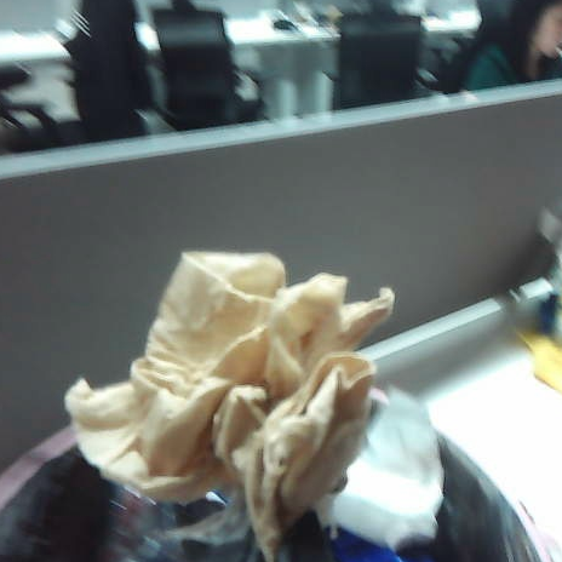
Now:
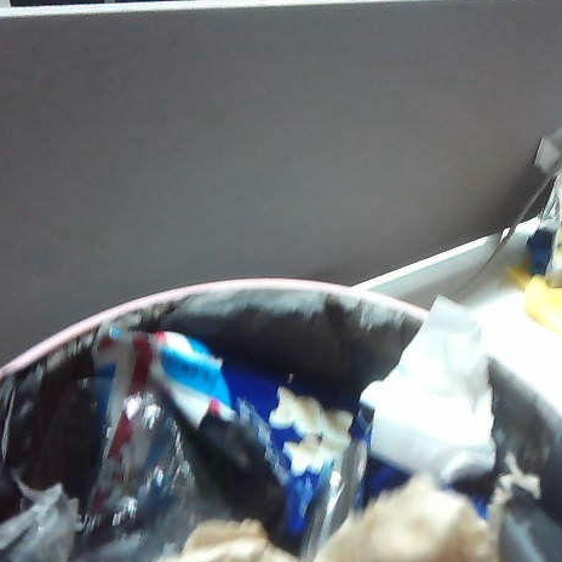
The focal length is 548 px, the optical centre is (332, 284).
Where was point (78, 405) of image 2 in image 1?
[103, 482]
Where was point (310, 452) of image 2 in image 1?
hidden
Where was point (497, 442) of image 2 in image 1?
[444, 514]
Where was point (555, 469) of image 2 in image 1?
[487, 537]
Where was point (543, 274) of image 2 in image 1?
[551, 336]
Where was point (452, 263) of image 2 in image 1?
[464, 328]
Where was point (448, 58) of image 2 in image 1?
[441, 150]
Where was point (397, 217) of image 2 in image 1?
[405, 289]
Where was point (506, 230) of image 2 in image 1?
[517, 294]
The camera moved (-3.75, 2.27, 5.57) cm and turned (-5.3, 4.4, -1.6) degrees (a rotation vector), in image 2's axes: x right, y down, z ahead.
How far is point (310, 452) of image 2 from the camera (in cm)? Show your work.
In image 1: hidden, so can't triangulate
Depth ≈ 24.6 cm
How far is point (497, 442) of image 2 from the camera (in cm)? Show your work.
In image 1: (444, 514)
Lens distortion: small
With the camera's turn undone = (444, 514) rotated by (5.3, -4.4, 1.6) degrees = (392, 456)
Disparity in x = 392 - 497 = -105 px
Pixels from centre = 392 - 332 = 60 px
Depth = (focal length * move right - pixels from centre * move ahead) / disparity = (548 * (-3.75) - 60 * 5.57) / (-105) = (-2055 - 334.2) / (-105) = -2389.2 / (-105) = 22.8 cm
